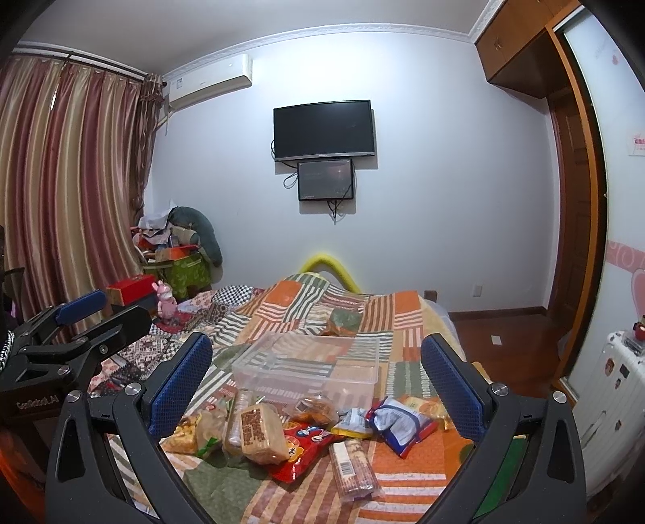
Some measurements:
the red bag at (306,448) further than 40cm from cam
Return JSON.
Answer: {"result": false}
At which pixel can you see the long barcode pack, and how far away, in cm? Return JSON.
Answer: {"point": [355, 468], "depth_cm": 22.1}
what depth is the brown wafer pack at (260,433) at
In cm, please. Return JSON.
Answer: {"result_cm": 24.3}
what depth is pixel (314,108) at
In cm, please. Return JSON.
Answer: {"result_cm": 154.5}
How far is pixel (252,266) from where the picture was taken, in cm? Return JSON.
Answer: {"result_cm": 199.9}
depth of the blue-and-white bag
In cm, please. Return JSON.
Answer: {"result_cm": 28.0}
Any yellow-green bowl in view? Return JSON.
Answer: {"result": false}
